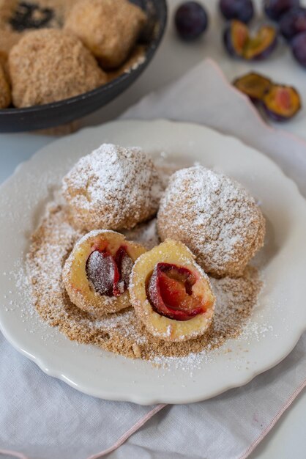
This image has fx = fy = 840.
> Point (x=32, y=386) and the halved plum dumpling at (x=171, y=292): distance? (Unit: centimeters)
10.2
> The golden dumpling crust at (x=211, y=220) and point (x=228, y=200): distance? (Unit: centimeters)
1.7
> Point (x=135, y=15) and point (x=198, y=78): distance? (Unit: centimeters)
7.5
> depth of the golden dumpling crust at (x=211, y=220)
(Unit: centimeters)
53.2
